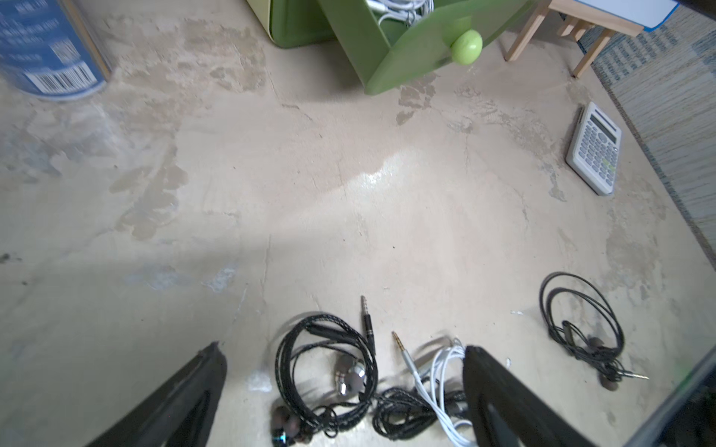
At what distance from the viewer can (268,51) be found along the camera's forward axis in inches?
10.34

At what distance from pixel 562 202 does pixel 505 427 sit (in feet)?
1.225

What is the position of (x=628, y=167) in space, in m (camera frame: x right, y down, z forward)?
(0.495, -0.081, 0.438)

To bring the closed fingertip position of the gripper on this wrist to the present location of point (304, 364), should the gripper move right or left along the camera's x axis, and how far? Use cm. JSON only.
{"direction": "left", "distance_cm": 3.0}

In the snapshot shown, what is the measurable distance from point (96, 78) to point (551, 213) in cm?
48.8

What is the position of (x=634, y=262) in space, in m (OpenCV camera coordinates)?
(0.407, 0.060, 0.353)

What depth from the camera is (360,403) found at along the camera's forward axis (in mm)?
171

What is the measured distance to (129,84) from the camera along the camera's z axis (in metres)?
0.205

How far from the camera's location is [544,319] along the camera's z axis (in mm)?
267

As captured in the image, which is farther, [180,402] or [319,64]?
[319,64]

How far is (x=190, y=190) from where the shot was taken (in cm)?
19.4

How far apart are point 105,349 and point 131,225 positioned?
7.3 cm

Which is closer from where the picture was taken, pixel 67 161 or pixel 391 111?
pixel 67 161

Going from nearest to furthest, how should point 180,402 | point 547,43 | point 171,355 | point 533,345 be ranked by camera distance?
point 180,402, point 171,355, point 533,345, point 547,43

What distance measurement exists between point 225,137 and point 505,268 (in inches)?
12.02

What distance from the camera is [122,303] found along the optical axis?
159 millimetres

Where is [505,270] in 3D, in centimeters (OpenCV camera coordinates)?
(17.3, 5.4, 27.1)

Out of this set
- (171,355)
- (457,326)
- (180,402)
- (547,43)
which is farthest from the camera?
(547,43)

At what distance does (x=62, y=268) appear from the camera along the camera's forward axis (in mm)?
155

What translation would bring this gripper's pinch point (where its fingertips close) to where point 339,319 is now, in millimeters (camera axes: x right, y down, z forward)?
(-6, 24, 99)

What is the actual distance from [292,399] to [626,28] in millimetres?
651

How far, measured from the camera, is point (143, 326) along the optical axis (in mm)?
158

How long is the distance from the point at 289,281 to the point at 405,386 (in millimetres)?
121

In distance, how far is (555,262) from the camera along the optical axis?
0.987 ft

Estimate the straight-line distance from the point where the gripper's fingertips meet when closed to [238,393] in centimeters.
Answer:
11.3

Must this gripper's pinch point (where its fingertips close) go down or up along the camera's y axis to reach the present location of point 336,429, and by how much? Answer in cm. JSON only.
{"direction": "down", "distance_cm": 7.5}

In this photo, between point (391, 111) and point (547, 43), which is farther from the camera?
point (547, 43)
